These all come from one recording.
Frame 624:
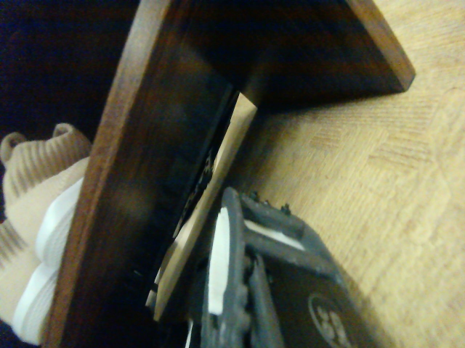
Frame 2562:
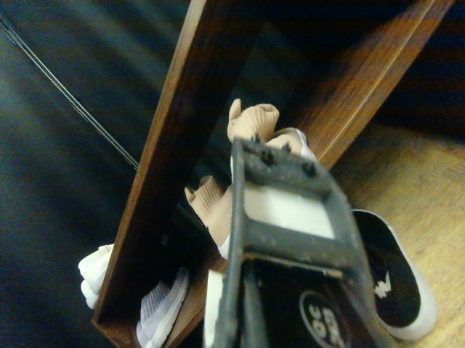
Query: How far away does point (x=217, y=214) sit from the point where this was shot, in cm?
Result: roughly 19.6cm
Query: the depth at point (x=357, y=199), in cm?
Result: roughly 25.3cm
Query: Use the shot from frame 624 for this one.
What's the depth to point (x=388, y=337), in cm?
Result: roughly 6.6cm
